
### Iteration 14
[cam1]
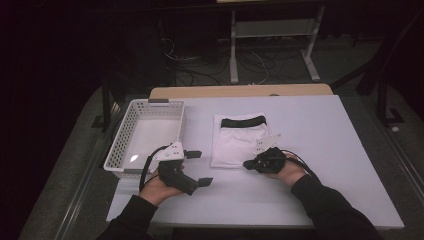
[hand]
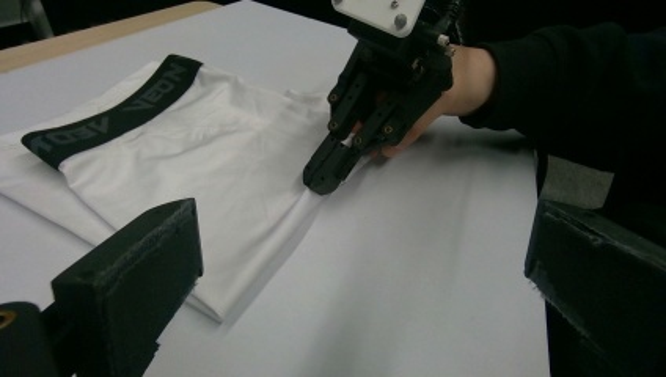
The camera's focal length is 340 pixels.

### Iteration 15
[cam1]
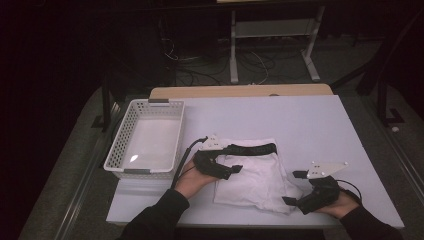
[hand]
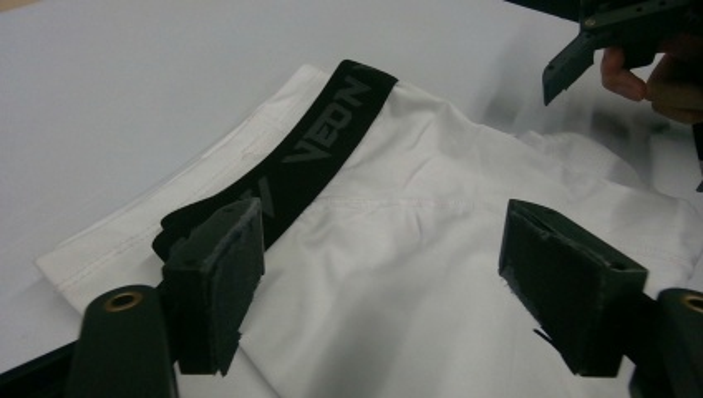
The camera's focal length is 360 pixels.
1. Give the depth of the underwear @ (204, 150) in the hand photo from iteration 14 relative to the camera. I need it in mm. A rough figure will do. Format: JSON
{"value_mm": 274}
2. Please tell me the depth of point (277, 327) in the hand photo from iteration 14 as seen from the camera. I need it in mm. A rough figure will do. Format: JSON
{"value_mm": 185}
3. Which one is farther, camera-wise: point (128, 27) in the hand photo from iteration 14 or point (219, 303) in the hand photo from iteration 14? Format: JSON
{"value": "point (128, 27) in the hand photo from iteration 14"}
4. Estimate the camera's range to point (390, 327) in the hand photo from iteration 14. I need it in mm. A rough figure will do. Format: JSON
{"value_mm": 195}
